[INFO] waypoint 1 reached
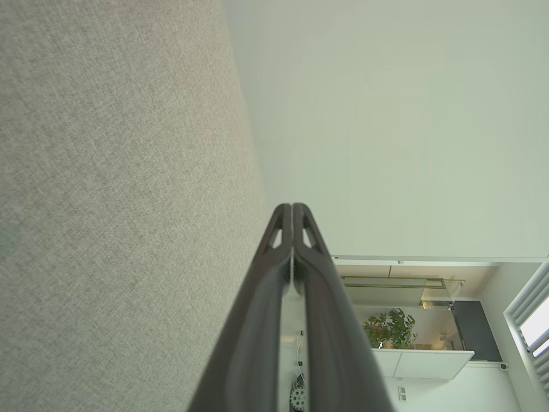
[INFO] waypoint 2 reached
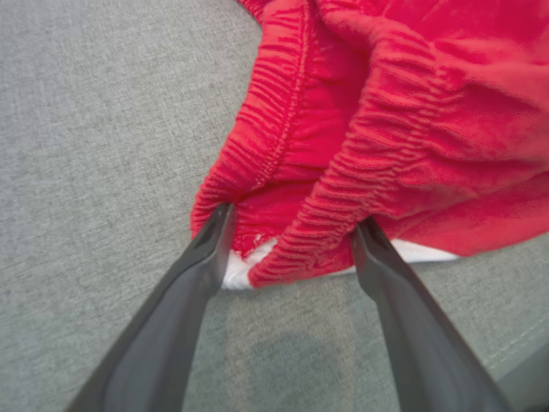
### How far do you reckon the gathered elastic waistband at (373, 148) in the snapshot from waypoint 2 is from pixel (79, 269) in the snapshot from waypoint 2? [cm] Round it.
10

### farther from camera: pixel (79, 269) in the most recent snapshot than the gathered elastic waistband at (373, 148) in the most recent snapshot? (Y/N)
Y

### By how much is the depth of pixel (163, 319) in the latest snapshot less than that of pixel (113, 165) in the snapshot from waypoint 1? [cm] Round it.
8

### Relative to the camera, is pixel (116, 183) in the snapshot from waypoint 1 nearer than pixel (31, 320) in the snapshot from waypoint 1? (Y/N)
N

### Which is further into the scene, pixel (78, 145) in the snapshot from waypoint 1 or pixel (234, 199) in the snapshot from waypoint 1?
pixel (234, 199) in the snapshot from waypoint 1

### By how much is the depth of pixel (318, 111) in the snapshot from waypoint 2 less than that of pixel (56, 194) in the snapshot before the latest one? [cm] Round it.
3

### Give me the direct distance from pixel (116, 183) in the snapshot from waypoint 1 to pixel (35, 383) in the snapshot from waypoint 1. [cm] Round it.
10

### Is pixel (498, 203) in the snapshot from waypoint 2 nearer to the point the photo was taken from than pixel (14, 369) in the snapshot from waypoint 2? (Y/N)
N

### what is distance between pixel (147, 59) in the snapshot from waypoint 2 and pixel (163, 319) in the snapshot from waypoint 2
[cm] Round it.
11

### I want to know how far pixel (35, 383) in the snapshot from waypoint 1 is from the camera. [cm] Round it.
12

